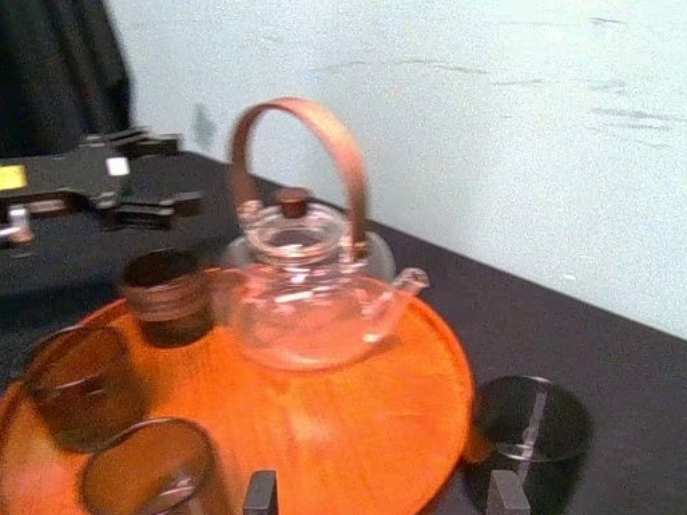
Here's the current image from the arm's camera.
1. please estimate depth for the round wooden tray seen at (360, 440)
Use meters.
0.345 meters, roughly.
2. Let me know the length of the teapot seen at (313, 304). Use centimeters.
around 18.7 centimeters
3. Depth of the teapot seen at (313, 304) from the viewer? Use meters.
Approximately 0.373 meters.
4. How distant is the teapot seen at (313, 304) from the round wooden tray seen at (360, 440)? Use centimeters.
10.0 centimeters
